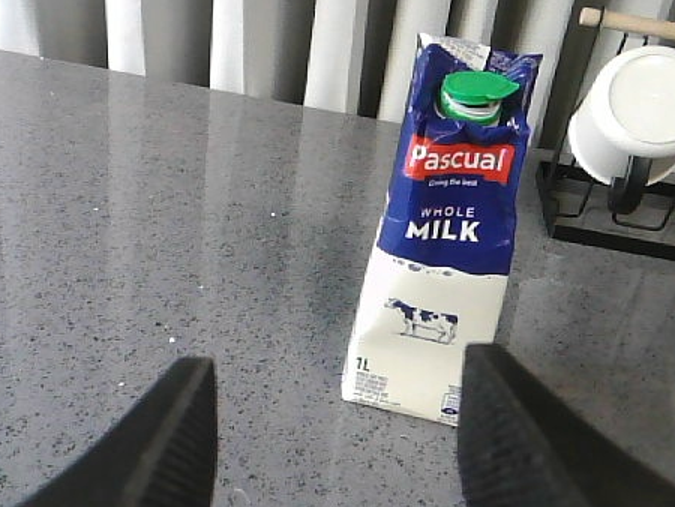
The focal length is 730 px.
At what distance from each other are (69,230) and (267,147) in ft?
0.71

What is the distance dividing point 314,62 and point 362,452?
1.600 ft

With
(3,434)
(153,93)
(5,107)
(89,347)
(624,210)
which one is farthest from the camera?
(153,93)

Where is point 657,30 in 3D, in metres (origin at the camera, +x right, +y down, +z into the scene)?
(0.252, -0.175, 0.569)

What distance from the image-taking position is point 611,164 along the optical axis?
0.56 m

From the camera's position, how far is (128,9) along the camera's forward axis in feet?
2.52

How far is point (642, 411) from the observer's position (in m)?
0.45

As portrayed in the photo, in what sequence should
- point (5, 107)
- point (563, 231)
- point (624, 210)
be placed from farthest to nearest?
1. point (5, 107)
2. point (563, 231)
3. point (624, 210)

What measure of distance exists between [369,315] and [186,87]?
485 mm

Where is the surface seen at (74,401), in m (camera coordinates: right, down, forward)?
(-0.141, 0.079, 0.405)

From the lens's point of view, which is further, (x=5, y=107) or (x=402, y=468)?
(x=5, y=107)

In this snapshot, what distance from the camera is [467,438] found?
116 mm

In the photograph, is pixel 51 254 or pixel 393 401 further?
pixel 51 254

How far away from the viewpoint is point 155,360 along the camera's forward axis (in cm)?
43.8

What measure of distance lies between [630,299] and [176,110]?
459 mm

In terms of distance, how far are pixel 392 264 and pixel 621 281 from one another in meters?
0.29

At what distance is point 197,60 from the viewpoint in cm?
81.3

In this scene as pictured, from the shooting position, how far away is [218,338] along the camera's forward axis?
0.46 metres

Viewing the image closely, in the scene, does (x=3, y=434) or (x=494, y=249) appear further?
(x=3, y=434)

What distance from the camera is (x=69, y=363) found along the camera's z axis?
427 mm

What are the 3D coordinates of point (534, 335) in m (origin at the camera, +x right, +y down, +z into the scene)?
(0.135, 0.056, 0.504)

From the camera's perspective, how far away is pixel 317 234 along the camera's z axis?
1.880 feet

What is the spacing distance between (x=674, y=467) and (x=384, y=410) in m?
0.16
